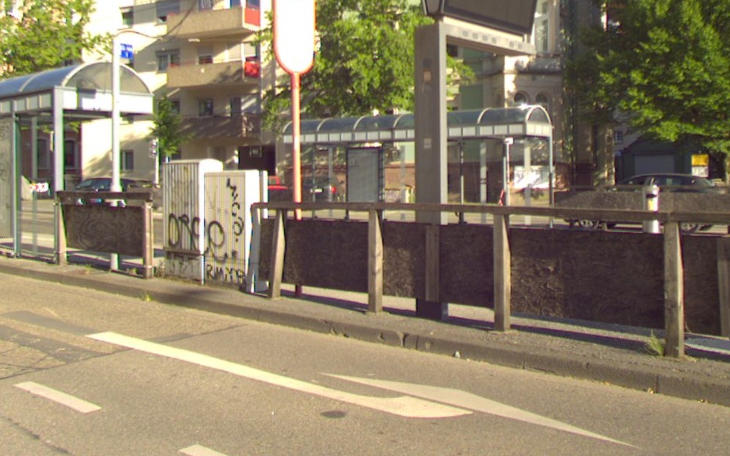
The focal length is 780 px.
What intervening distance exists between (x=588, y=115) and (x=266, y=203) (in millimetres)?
27812

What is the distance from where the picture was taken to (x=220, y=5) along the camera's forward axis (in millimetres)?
42152

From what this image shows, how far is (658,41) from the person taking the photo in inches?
1117

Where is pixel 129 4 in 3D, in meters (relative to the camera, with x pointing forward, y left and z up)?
(45.24, 13.75, 12.73)

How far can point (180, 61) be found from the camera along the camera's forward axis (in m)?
43.6

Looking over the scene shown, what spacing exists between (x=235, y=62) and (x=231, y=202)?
34557mm

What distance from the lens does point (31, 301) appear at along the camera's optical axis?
930 cm

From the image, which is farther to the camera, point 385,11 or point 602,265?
point 385,11

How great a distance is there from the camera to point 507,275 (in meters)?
6.41

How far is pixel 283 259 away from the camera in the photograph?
837 centimetres

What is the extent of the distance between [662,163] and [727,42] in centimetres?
2031

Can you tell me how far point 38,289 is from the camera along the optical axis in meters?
10.1

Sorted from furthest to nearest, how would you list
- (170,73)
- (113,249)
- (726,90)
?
(170,73) > (726,90) > (113,249)

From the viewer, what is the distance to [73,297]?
954 centimetres

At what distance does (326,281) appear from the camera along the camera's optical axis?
798 centimetres

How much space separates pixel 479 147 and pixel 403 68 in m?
7.23

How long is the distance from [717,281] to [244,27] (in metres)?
37.0

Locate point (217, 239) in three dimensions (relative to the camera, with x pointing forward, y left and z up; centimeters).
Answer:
(911, 170, -12)

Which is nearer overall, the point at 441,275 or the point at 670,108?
the point at 441,275

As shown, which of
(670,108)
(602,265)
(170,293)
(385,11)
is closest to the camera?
(602,265)

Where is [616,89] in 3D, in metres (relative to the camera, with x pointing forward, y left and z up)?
(29.44, -9.61, 5.16)

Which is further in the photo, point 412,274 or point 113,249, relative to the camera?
point 113,249

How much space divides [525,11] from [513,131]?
1072cm
